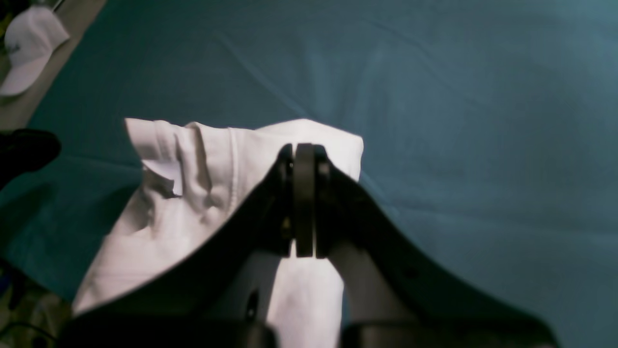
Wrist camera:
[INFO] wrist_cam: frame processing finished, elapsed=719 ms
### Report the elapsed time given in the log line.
The elapsed time is 719 ms.

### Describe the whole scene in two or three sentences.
A crumpled piece of white fabric lies on a dark teal surface, with a black gripper reaching over it from the bottom of the view. A white cap sits in the upper left corner, and a dark object juts in at the left edge. The right side of the surface is mostly empty.

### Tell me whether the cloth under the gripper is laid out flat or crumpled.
It is crumpled, with visible folds and creases.

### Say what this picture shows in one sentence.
It shows a black gripper over a piece of white fabric on a dark teal surface, with a white cap in the upper left corner.

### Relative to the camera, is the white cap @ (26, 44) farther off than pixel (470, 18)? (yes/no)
Yes.

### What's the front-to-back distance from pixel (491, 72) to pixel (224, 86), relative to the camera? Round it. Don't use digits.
Eleven centimetres.

